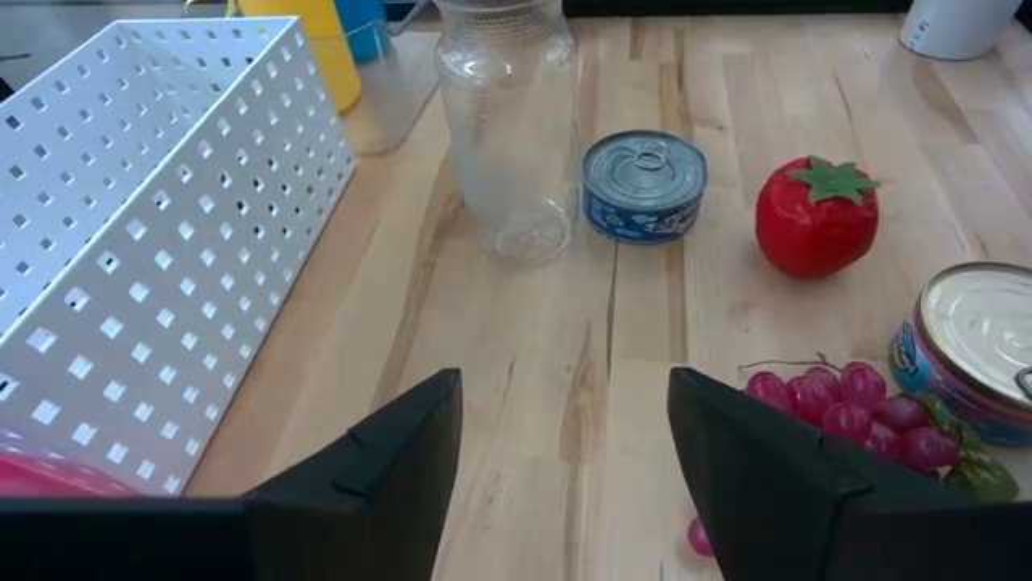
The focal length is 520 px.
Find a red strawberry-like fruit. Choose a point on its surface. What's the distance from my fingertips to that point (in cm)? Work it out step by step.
Where the fingertips would meet: pixel (568, 386), depth ≈ 11.0 cm
Red strawberry-like fruit: pixel (818, 200), depth ≈ 28.4 cm
Ahead = object depth - fingertip depth = 28.4 - 11.0 = 17.4 cm
Right of the fingertips ≈ 15.3 cm
Down from the fingertips ≈ -7.1 cm
Total distance = sqrt(ahead^2 + right^2 + down^2) = sqrt(17.4^2 + 15.3^2 + (-7.1)^2) = 24.2 cm
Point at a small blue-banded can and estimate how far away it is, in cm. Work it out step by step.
Position in the image: (642, 163)
Edge pixels: (584, 187), (703, 187)
Apparent size = 703 - 584 = 119 px
True size ≈ 7.7 cm
Depth = focal length * true size / apparent size = 520 * 7.7 / 119 = 33.6 cm
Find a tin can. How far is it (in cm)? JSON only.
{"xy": [961, 341], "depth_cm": 24.3}
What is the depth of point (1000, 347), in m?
0.24
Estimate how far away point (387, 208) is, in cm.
39.8
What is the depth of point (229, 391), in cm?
29.9
